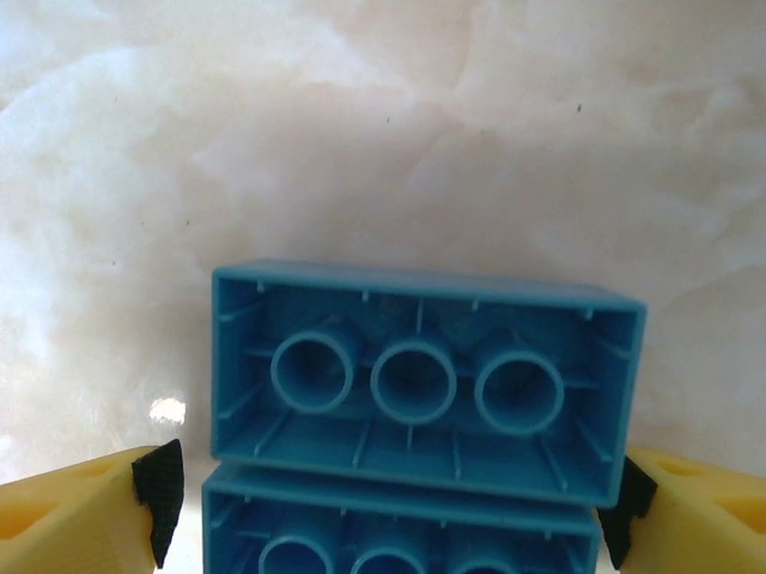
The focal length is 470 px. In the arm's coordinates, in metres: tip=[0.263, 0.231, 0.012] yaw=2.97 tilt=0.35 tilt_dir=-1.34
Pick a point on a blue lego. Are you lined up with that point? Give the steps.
Blue lego: pixel (272, 520)
Where the gripper would land: (386, 469)
Offset right in the picture ≈ -0.019 m
Offset up in the picture ≈ -0.004 m
Picture right, in the arm's axes = (cos(yaw), sin(yaw)) = (cos(2.97), sin(2.97)) = (-0.985, 0.171)
Picture up, in the arm's axes = (-sin(yaw), cos(yaw)) = (-0.171, -0.985)
Move = offset right × picture right + offset up × picture up = -0.019 × (-0.985, 0.171) + (-0.004) × (-0.171, -0.985) = (0.019, 0.001) m
New position = tip + move = (0.263, 0.231) + (0.019, 0.001) = (0.282, 0.232) m
Distance to move = √(0.019² + 0.001²) = 0.019 m
Lined up (within 0.02 m)? 0.019 < 0.02, so yes
